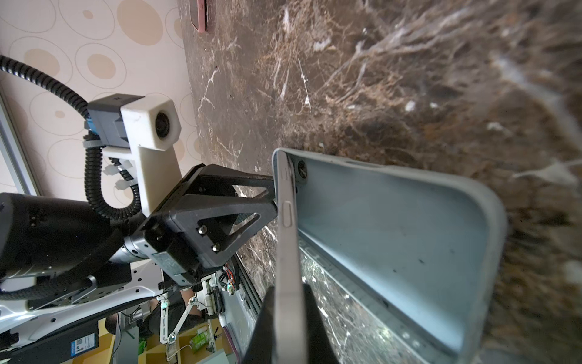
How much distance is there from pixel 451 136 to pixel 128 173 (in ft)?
0.729

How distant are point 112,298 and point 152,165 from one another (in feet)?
1.212

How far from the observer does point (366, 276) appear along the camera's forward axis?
4.82 inches

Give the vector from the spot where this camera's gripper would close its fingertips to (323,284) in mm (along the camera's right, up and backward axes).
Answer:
(28, -29, -71)

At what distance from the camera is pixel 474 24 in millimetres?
64

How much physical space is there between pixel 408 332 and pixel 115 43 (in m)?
0.826

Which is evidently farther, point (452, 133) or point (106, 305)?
point (106, 305)

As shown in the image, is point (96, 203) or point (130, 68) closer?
point (96, 203)

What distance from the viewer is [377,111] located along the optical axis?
98mm

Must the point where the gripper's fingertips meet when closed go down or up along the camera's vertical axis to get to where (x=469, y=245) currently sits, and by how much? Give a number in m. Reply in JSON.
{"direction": "up", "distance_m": 0.028}

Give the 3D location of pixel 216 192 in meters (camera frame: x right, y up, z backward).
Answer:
(-0.075, -0.011, -0.206)

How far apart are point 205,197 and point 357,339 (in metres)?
0.150

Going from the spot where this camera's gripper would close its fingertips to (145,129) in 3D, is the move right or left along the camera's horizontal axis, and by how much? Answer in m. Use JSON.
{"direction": "left", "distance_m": 0.099}

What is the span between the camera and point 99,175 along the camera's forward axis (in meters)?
0.167

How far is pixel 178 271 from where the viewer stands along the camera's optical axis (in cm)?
17.0

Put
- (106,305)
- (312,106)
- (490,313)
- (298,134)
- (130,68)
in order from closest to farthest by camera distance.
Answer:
(490,313), (312,106), (298,134), (106,305), (130,68)

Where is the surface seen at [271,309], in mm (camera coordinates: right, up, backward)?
(-7, -44, -74)

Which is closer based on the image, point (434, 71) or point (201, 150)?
point (434, 71)

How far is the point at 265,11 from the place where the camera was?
0.560 feet

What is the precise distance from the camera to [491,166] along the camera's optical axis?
0.066 metres

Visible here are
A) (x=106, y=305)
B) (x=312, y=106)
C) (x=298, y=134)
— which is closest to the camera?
(x=312, y=106)

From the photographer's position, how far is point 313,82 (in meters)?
0.134

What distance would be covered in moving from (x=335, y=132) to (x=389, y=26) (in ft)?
0.174

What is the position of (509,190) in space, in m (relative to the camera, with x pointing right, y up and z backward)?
(0.069, -0.003, -0.064)

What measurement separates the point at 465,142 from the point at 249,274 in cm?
37.9

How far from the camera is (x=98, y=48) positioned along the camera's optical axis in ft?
1.786

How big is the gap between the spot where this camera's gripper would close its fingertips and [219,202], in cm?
9.5
